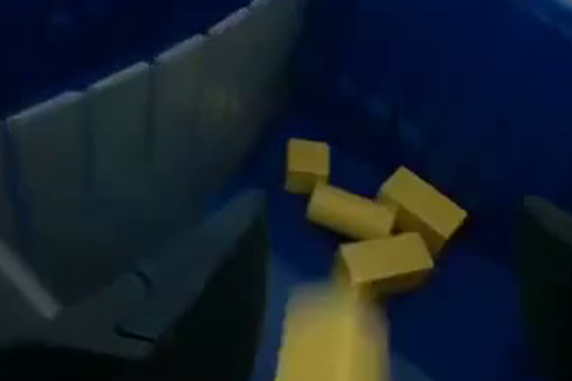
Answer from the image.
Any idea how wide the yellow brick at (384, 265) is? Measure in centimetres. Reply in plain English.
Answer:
The real-world width of the yellow brick at (384, 265) is close to 3.4 cm.
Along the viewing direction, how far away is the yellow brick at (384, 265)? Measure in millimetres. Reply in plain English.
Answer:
The estimated depth of the yellow brick at (384, 265) from the camera is 388 mm.
